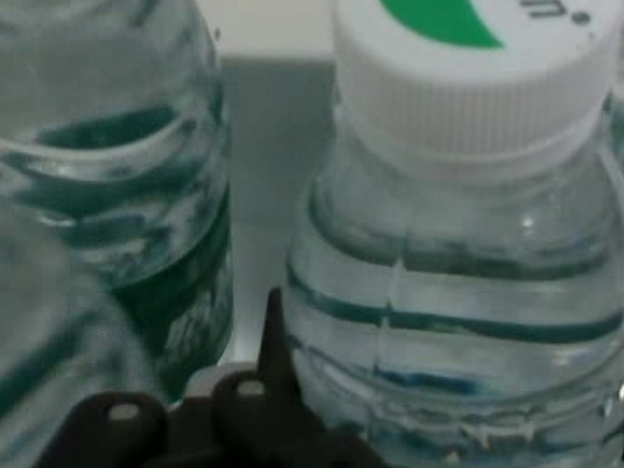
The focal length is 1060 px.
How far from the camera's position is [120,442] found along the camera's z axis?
0.430ft

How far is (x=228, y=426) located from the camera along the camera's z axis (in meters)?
0.14

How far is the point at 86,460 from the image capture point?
0.13 metres

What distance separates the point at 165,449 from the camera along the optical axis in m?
0.14
